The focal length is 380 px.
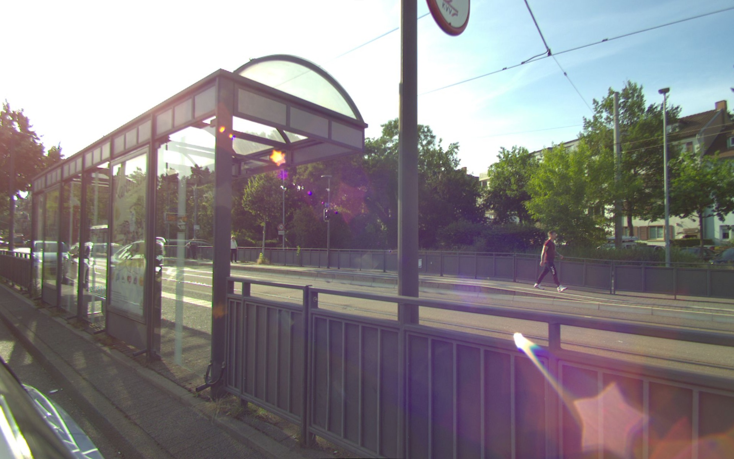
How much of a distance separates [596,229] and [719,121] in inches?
1247

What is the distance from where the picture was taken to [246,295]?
440 inches

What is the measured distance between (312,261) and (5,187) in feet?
40.7

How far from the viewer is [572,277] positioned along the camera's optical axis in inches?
468

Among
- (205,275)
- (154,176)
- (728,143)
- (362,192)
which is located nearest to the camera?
(154,176)

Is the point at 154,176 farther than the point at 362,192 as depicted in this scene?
No

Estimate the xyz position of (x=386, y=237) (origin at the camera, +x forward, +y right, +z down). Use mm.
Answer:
(33778, 2250, 798)

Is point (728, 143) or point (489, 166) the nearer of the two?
point (489, 166)

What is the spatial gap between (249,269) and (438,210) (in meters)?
17.5

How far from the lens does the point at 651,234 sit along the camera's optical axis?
143ft

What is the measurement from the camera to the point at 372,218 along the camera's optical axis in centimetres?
3194

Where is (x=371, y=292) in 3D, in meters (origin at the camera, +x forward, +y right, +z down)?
(12.46, 0.32, 2.04)

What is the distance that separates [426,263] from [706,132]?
42.7 meters

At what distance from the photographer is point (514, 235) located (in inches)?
932

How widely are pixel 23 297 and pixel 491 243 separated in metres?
22.0

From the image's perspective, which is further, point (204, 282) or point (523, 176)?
point (523, 176)

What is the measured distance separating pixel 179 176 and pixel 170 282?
43.3 ft

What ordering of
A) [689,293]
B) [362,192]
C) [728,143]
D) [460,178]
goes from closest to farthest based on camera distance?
[689,293] < [362,192] < [460,178] < [728,143]

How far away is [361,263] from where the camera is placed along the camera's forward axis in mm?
17736

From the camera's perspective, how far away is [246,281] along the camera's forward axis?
615 inches

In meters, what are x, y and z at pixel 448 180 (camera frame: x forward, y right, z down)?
(32.77, 7.48, -4.01)

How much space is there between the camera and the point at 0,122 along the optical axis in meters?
13.8

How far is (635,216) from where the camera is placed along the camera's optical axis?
120ft
